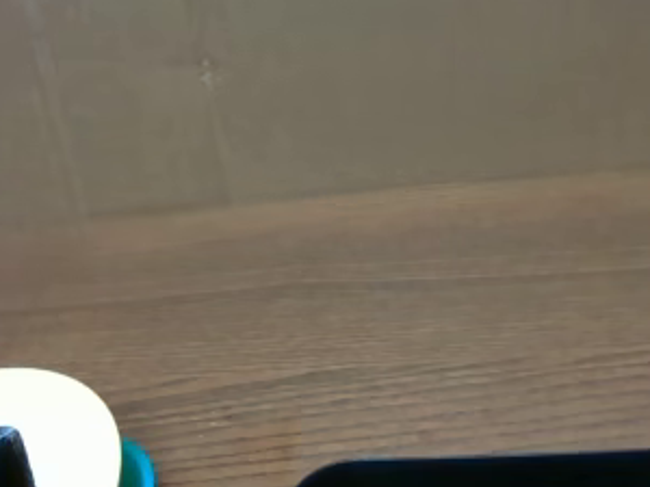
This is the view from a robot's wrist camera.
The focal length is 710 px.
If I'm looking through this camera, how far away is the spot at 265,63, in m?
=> It's roughly 0.603 m from the lens.
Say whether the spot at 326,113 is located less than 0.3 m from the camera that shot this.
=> no
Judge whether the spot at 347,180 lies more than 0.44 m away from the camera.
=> yes
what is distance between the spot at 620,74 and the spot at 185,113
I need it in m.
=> It comes to 0.379 m.
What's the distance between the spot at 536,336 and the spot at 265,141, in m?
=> Looks like 0.318 m.
